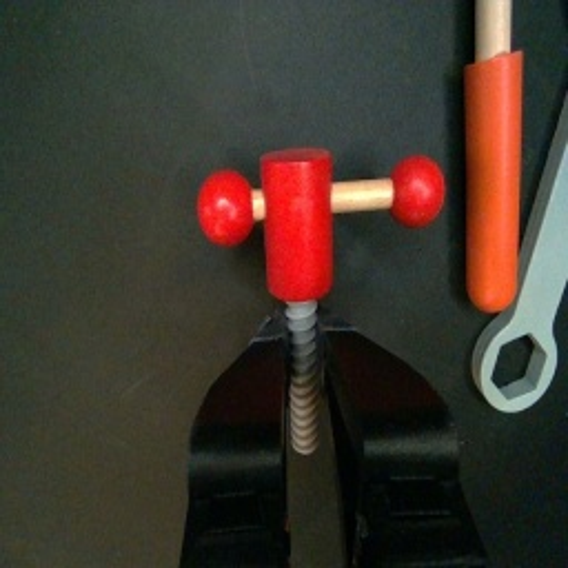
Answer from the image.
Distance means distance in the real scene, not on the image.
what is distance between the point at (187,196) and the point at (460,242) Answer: Approximately 10.5 cm.
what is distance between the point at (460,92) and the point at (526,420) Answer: Approximately 11.0 cm.
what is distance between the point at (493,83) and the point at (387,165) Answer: Approximately 3.7 cm.
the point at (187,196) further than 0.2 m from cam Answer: no
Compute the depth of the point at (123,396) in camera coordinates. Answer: The point at (123,396) sits about 14.1 cm away.
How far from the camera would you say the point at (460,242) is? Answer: About 13.5 cm.
